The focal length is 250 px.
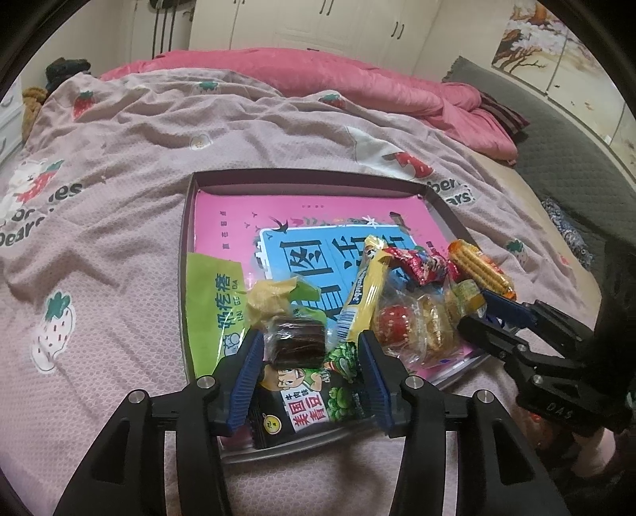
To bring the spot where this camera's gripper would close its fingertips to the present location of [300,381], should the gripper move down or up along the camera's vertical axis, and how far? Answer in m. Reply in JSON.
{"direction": "down", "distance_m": 0.023}

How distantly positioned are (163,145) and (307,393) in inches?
12.94

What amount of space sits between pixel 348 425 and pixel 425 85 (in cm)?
154.8

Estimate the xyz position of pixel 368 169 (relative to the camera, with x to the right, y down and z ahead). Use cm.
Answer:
(7.9, -14.6, 32.2)

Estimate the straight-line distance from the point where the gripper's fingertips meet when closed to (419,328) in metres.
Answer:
0.067

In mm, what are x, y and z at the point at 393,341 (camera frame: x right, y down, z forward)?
(48, 42, 138)

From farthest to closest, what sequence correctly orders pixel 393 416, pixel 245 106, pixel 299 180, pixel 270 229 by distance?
pixel 245 106
pixel 299 180
pixel 270 229
pixel 393 416

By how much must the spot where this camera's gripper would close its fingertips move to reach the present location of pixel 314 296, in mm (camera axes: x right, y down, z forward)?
(1, -19, 26)

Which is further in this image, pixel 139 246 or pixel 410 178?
pixel 410 178

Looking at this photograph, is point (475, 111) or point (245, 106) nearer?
point (245, 106)

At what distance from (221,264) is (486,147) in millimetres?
1239

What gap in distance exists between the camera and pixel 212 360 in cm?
12.0

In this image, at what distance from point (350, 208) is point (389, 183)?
7.3 cm

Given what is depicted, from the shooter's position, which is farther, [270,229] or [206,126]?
[206,126]

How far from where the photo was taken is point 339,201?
265mm

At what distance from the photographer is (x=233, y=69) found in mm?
386

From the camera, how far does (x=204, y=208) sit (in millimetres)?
201

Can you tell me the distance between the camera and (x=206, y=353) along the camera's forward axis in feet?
0.397

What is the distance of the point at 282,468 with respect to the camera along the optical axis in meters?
0.109

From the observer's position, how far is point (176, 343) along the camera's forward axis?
5.39 inches

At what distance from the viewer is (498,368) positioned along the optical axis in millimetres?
185

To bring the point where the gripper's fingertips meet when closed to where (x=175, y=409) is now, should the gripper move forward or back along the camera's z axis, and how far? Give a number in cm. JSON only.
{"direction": "back", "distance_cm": 6.6}

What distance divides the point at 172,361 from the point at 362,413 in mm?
120

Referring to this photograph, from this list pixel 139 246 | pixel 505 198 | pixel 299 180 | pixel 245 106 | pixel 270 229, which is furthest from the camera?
pixel 505 198

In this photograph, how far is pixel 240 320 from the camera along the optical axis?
0.466 feet

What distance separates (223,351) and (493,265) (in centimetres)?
27.0

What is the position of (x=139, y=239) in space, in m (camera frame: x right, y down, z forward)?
(-0.143, -0.027, 0.165)
